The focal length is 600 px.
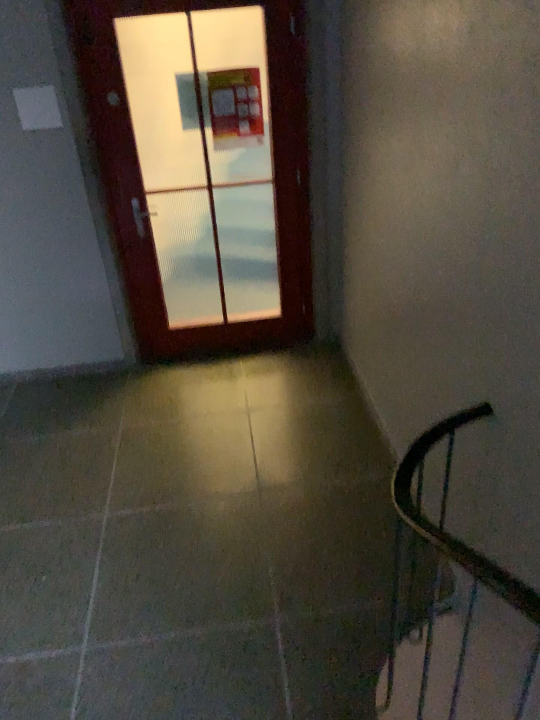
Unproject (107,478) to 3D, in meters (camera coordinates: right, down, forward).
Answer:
(-0.82, 0.63, 3.00)

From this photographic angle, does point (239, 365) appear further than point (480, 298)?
Yes

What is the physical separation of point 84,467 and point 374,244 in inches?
72.8

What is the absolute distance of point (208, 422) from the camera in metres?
3.35

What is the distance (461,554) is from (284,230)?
98.0 inches

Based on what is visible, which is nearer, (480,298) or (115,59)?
(480,298)

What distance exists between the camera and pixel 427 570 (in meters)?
2.18

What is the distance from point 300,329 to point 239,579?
76.4 inches

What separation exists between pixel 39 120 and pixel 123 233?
2.44 feet

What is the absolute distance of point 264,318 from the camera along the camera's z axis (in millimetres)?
3955

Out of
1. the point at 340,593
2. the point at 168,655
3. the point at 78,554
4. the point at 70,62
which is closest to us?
the point at 168,655

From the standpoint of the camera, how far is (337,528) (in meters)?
2.60

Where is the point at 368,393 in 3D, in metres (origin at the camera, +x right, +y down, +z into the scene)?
(0.55, 0.23, 3.32)

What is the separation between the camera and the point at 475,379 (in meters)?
1.89

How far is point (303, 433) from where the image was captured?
126 inches

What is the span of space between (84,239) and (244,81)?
127cm

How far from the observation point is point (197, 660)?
214 centimetres

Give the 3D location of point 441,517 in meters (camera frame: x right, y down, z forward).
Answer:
(0.58, 0.56, 2.01)

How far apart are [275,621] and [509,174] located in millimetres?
1739

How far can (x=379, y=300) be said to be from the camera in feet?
9.45

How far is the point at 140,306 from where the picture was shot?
3793 millimetres

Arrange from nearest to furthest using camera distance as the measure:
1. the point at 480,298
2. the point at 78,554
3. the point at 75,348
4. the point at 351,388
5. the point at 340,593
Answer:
the point at 480,298, the point at 340,593, the point at 78,554, the point at 351,388, the point at 75,348
